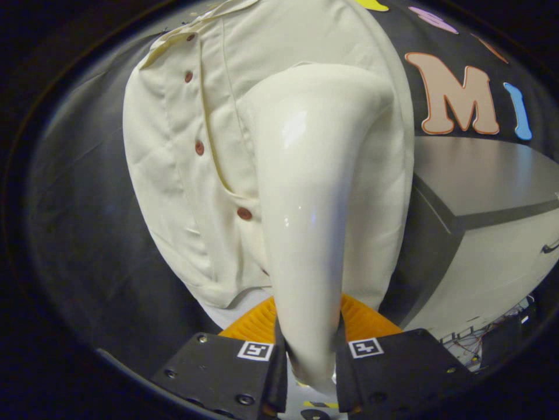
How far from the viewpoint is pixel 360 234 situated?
0.137 meters

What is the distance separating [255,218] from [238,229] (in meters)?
0.026

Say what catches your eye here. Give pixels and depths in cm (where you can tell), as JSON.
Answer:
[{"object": "glossy cream garment steamer", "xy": [307, 192]}, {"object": "white cabinet", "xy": [494, 256]}, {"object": "cream button-front shirt", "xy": [179, 192], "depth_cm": 20.7}]

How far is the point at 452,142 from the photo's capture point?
0.711 ft

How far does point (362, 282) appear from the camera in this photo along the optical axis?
151 mm

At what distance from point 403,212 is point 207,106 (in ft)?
0.657

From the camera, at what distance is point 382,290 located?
150 millimetres

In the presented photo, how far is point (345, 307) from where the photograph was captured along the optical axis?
10.3 cm

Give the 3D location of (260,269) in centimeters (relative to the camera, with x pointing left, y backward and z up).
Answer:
(2.2, -19.5, -7.3)

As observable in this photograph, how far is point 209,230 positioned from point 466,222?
24.0 cm

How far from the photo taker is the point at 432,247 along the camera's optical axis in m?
0.120

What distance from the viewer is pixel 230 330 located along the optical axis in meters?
0.084

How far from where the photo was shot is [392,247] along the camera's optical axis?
134 mm

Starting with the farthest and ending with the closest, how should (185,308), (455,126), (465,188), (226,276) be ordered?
1. (185,308)
2. (455,126)
3. (226,276)
4. (465,188)

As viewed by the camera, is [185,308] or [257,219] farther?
[185,308]

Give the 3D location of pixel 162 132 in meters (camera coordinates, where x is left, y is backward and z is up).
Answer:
(0.144, -0.177, 0.105)

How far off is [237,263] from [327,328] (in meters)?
0.146

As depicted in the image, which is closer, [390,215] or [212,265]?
[390,215]
